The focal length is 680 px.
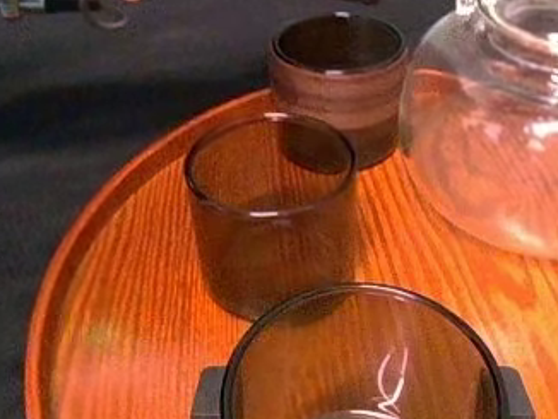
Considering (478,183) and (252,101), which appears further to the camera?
(252,101)

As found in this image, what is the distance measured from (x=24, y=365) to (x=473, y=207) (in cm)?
18.3

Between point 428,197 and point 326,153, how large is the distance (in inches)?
2.17

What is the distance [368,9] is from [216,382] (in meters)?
0.396

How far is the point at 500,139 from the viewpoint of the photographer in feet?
0.863

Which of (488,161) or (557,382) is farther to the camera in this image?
(488,161)

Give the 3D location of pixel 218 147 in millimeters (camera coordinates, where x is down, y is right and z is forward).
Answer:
(-25, -25, 280)

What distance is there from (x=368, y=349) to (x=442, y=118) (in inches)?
4.94

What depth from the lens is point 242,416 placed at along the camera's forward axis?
0.175 meters

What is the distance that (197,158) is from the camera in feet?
0.876

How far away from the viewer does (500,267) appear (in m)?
0.285

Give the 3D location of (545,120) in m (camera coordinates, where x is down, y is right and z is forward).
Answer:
(-0.035, 0.104, 0.254)

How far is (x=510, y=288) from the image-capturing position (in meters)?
0.276

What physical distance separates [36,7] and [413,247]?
20.5cm

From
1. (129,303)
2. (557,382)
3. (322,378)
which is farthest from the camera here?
(129,303)

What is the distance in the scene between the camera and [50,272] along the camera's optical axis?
283mm

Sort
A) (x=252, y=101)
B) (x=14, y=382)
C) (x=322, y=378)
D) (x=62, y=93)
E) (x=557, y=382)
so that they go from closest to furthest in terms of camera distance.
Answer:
(x=322, y=378), (x=557, y=382), (x=14, y=382), (x=252, y=101), (x=62, y=93)

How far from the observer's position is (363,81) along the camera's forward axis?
12.18 inches

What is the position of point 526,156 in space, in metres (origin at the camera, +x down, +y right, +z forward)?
(-0.021, 0.098, 0.259)

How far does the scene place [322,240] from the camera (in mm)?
252

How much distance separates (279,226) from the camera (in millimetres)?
239

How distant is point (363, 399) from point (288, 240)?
0.067 m

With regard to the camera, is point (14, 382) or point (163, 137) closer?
point (14, 382)
